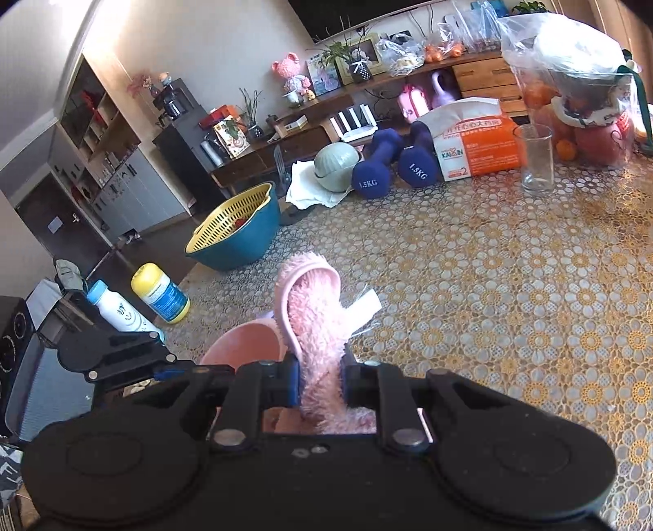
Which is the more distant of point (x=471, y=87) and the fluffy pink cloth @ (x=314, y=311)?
point (x=471, y=87)
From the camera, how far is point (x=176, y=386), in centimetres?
7.6 cm
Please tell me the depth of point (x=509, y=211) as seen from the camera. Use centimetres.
31.7 cm
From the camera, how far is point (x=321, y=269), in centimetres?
13.3 cm
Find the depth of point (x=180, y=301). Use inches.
19.8 in
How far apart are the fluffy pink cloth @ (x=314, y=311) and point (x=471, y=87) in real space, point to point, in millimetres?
1605 mm
